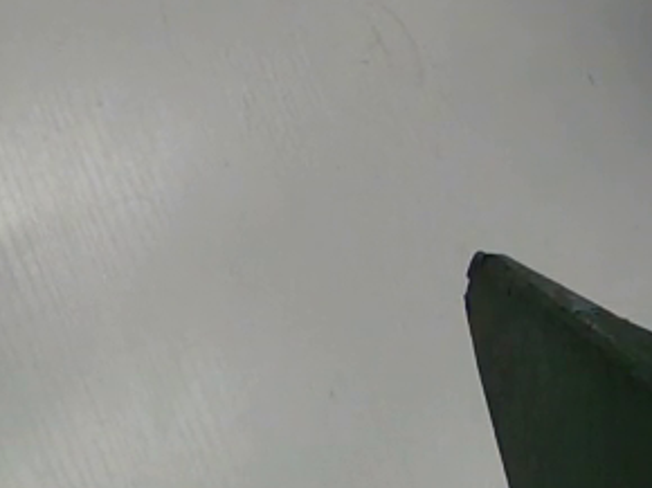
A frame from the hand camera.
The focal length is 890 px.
the surface at column 356, row 435 depth: 0.395 m
camera-to-surface at column 223, row 331 distance: 0.358 m
nearer item, the surface at column 599, row 363 vs the surface at column 309, row 147: the surface at column 599, row 363
the surface at column 100, row 477 z-depth: 0.328 m
more remote of the surface at column 605, row 405 and the surface at column 5, row 408: the surface at column 5, row 408
